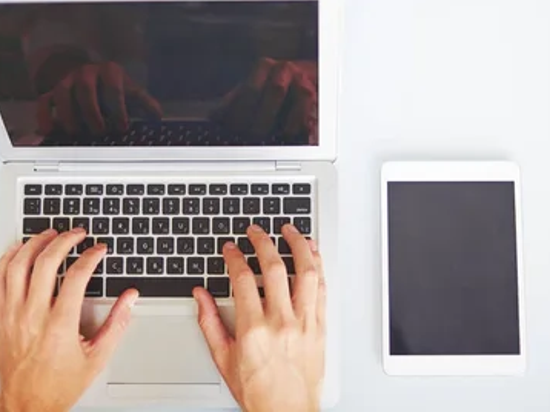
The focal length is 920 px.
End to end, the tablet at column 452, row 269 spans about 21 cm.
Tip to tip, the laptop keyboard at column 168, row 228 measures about 27 cm.
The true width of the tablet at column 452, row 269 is 14 cm.
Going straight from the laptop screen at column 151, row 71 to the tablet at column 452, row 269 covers 35 cm.
